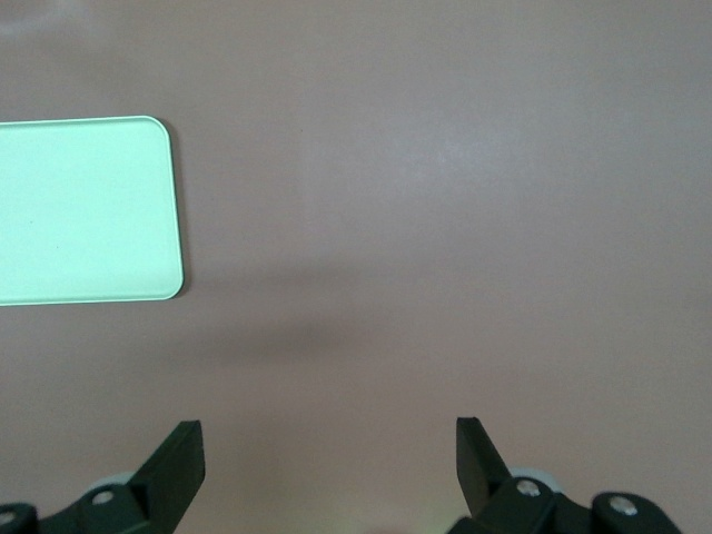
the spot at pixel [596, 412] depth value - 65.6cm
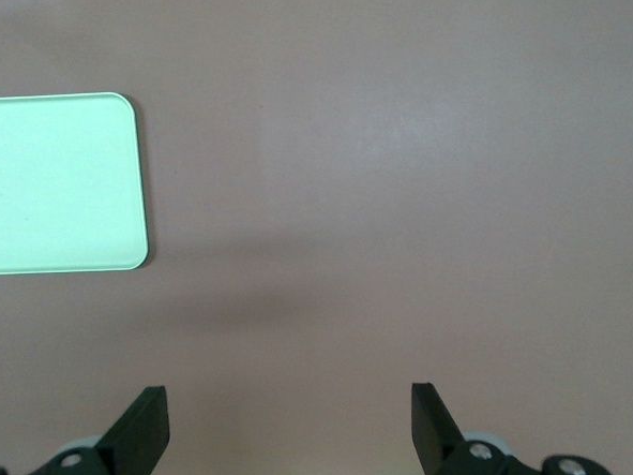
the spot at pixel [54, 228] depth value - 64.1cm
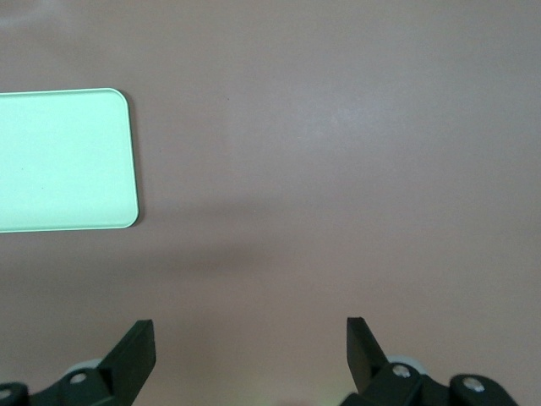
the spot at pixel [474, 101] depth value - 59.8cm
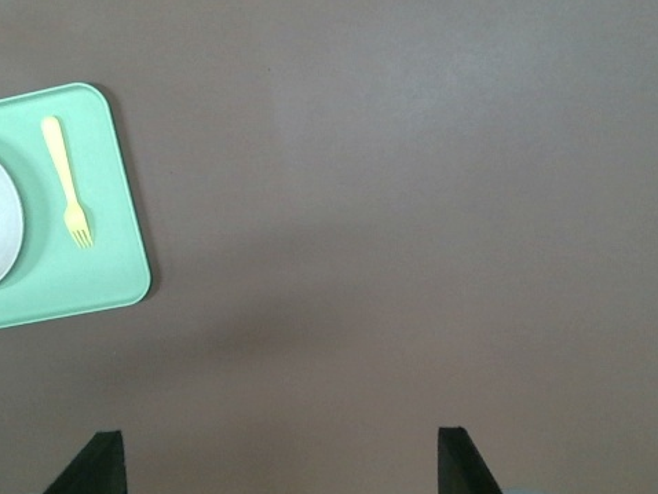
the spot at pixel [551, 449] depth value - 65.8cm
